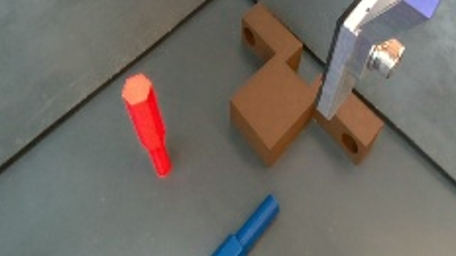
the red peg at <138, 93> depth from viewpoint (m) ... 0.23
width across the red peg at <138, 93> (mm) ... 21
